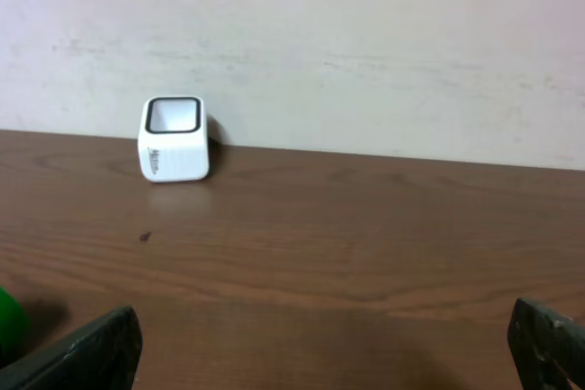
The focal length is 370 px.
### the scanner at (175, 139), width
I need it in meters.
I'd say 0.090 meters.

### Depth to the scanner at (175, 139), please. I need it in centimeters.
Looks like 47.7 centimeters.

